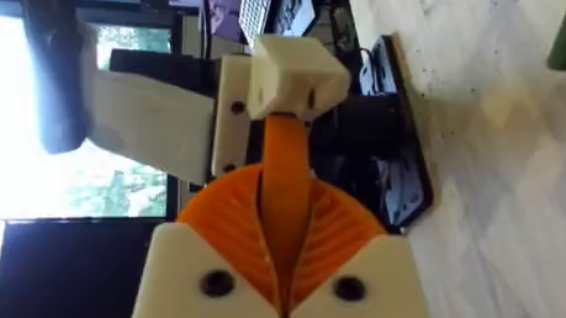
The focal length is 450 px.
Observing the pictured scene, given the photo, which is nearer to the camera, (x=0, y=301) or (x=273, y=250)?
(x=273, y=250)

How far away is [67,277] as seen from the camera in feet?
5.459

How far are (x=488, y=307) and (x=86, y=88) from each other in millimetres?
314

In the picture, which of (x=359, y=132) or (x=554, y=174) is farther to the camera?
(x=359, y=132)

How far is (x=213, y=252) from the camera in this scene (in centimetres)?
15.4

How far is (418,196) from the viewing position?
403 millimetres

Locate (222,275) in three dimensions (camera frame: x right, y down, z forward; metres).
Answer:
(-0.020, 0.038, 0.147)

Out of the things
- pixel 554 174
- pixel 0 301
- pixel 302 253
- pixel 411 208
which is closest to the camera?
pixel 302 253

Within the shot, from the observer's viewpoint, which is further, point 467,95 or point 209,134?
point 467,95

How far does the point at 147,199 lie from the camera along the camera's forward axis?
106.41 inches

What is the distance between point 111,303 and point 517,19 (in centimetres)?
165.4

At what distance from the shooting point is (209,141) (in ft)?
0.910

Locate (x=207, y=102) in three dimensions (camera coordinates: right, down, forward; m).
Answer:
(-0.046, -0.034, 0.275)

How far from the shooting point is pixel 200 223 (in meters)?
0.165

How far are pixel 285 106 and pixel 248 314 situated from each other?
8.0 centimetres

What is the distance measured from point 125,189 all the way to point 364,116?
2.489m

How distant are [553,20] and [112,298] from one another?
168.7 cm

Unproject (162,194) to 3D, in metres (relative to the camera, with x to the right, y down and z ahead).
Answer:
(-0.740, 0.216, 2.736)

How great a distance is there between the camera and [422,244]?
0.413 meters

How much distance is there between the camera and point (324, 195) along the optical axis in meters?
0.180

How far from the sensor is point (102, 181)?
266.5 cm

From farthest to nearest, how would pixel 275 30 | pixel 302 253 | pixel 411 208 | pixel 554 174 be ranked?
pixel 275 30
pixel 411 208
pixel 554 174
pixel 302 253

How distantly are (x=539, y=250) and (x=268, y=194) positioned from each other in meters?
0.194
